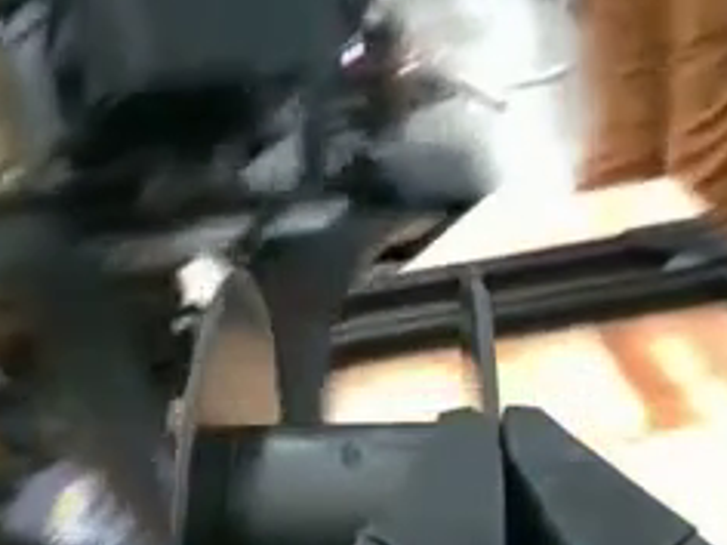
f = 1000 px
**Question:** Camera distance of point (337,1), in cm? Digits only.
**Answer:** 22.0

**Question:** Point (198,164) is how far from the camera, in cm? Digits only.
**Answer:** 24.1

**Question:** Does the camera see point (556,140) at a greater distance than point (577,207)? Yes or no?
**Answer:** Yes

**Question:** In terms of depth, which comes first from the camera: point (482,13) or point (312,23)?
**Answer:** point (312,23)

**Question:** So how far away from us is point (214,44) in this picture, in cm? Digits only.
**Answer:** 20.4

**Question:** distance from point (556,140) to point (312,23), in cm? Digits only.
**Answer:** 280.7

